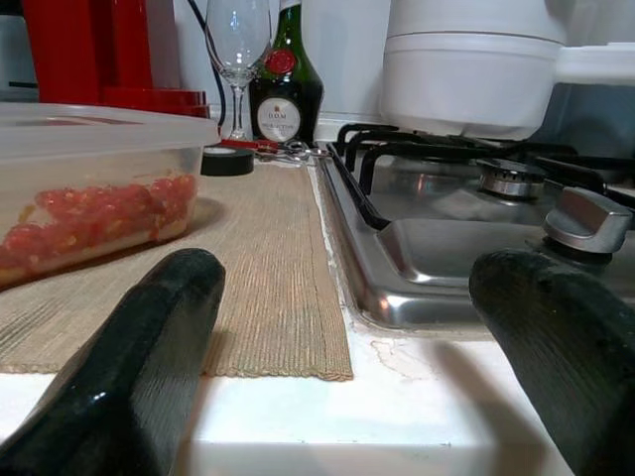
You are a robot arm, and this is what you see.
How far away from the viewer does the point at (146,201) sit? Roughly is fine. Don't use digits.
nineteen centimetres
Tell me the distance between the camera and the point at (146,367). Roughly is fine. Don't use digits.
six centimetres
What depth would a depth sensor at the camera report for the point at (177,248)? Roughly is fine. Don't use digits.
nineteen centimetres
